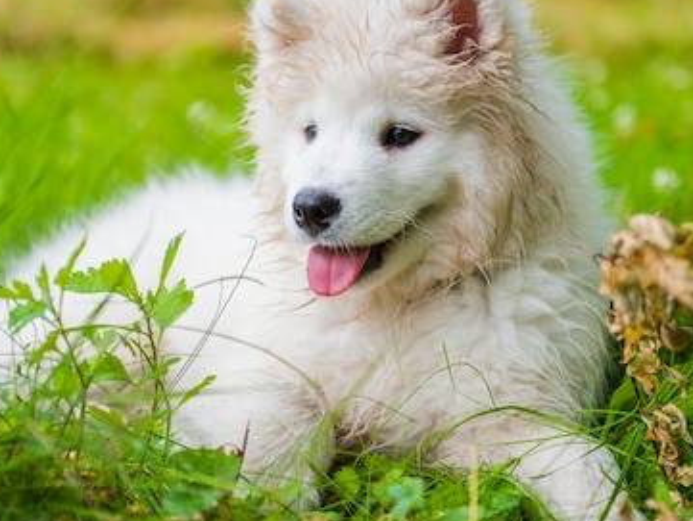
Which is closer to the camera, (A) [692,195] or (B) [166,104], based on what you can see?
(A) [692,195]

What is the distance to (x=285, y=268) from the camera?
281 centimetres

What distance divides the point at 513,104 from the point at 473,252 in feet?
1.07

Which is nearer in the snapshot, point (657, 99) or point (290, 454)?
point (290, 454)

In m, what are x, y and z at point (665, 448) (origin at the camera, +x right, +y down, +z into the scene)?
(0.60, 0.35, 2.34)

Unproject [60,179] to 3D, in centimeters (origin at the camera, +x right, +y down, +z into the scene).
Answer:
(-106, -30, 450)

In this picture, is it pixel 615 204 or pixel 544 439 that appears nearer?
pixel 544 439

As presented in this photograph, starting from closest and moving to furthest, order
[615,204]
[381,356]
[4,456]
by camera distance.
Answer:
[4,456], [381,356], [615,204]

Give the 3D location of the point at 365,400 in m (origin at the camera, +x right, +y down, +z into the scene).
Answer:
(0.04, 0.30, 2.63)

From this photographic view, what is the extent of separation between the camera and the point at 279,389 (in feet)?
8.67

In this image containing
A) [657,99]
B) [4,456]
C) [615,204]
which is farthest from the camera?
[657,99]

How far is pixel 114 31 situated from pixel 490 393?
7.01 meters

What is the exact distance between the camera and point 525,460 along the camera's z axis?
251cm

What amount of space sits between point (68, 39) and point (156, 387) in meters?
5.64

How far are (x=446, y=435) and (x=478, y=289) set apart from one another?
0.33m

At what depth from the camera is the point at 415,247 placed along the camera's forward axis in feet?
8.76

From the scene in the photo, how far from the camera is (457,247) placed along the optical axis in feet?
8.70

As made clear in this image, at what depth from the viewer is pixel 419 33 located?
261 centimetres

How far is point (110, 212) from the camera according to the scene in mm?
3637

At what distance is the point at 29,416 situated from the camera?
7.07 feet

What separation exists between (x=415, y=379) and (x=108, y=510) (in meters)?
0.76

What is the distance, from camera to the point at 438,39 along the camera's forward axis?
2599 mm

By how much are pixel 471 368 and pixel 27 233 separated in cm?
181
